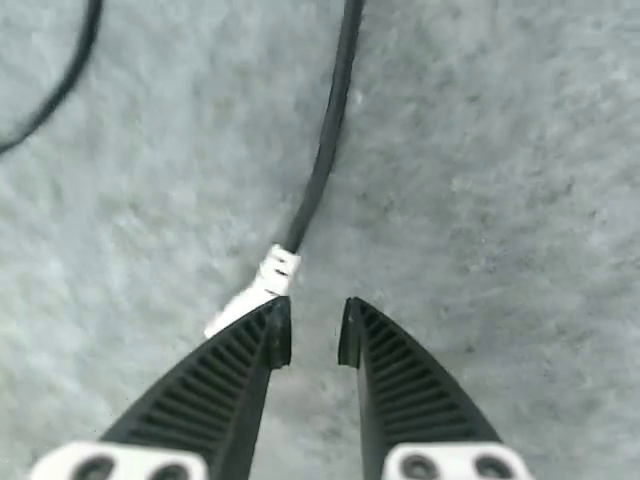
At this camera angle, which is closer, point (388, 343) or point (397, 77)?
point (388, 343)

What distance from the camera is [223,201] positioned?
15.6 centimetres

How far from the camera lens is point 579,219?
0.472 feet

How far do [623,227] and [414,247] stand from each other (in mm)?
65

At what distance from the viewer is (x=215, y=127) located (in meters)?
0.153

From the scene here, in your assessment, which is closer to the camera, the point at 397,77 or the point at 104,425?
the point at 397,77

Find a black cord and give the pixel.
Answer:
(330, 130)

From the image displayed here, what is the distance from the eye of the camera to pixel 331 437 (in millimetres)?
164

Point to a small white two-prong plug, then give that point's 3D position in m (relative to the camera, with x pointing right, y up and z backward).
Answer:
[262, 289], at (-0.022, -0.016, -0.146)

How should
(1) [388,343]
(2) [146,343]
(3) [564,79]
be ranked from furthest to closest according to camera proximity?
(2) [146,343], (3) [564,79], (1) [388,343]

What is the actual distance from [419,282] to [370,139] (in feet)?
0.166

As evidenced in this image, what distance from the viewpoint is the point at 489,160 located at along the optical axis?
0.144 m

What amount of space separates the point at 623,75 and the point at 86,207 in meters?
0.182

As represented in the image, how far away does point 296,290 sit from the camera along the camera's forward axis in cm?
15.8

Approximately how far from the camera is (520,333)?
15.1cm

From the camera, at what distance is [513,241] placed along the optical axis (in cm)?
14.7

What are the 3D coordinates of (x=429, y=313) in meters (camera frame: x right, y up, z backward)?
(0.034, -0.025, -0.154)

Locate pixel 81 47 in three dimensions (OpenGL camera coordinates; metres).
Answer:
(-0.085, 0.066, -0.154)
